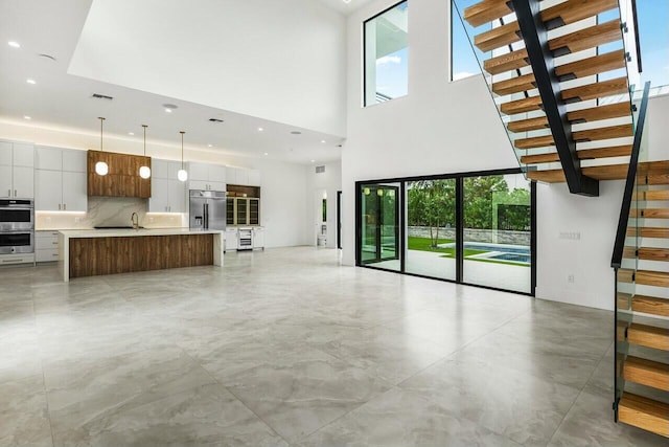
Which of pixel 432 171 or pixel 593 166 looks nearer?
pixel 593 166

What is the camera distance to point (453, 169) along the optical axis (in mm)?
6414

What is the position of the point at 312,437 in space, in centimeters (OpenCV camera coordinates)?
(-13, 123, 199)

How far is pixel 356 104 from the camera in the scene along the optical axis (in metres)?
8.27

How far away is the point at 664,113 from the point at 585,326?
281 centimetres

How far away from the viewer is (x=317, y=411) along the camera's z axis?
2.24m

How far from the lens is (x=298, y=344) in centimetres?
339

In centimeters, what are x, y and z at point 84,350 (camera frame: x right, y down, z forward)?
(-234, 118, 322)

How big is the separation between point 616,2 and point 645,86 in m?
1.32

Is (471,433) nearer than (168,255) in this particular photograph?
Yes

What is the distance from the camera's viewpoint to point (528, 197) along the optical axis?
557cm

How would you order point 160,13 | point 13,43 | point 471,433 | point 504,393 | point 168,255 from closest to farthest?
point 471,433, point 504,393, point 13,43, point 160,13, point 168,255

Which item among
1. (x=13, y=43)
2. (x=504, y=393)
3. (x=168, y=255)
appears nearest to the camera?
(x=504, y=393)

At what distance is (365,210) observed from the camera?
8344mm

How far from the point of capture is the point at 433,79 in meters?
6.70

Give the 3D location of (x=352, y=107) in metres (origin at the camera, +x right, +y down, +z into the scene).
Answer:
(0.44, -2.82, 8.36)

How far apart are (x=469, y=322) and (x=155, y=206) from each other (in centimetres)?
897

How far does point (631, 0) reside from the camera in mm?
3406

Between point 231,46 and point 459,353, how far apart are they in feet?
21.3

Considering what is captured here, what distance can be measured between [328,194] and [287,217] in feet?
6.07

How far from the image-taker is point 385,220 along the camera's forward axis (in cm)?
798

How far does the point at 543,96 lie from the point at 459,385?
282 centimetres

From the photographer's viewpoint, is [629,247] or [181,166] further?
[181,166]
